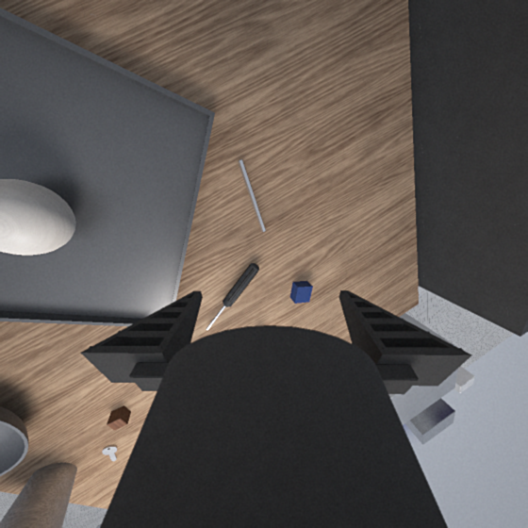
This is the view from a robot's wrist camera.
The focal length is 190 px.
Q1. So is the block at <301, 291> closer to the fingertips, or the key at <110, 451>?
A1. The block.

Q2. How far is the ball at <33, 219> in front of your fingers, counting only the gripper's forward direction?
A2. 0.041 meters.

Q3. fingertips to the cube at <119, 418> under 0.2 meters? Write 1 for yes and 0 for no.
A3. 0

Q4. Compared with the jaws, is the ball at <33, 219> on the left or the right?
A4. Left.

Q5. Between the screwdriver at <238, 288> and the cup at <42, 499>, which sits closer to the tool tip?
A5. The screwdriver.

